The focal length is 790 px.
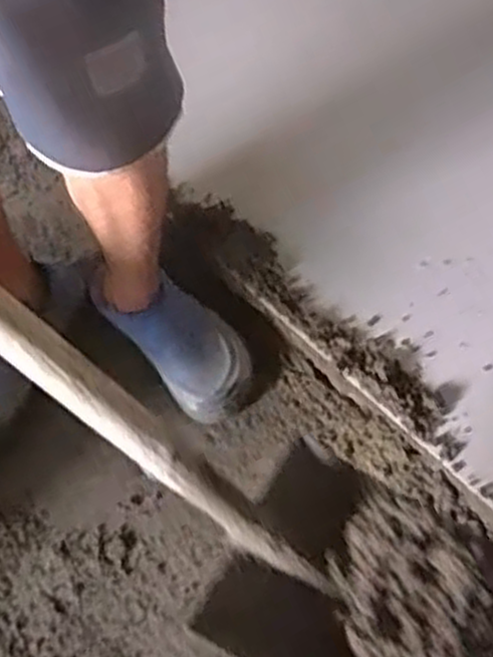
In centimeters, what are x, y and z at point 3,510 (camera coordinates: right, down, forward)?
(-28.0, 21.0, 98.7)

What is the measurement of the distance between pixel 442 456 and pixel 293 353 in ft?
0.750

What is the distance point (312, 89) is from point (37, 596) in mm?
926

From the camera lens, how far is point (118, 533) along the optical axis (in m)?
0.963

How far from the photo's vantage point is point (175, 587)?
0.925 meters

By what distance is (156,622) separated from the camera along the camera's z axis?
915mm

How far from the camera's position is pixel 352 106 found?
1356 mm

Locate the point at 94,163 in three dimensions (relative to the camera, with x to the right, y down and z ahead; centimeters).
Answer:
(-12.5, -13.9, 67.1)

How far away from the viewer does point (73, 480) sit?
39.07 inches

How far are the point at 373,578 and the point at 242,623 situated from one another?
0.123 m

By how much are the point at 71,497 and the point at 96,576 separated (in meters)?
0.098

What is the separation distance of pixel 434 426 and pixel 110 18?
21.88 inches

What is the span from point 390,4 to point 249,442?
33.04 inches

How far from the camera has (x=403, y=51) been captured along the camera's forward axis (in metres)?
1.323

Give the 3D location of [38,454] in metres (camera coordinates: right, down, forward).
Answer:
(-0.248, 0.150, 1.010)

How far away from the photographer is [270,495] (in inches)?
30.48

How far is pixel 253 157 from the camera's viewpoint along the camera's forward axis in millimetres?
1413

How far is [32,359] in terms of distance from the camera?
0.610 meters
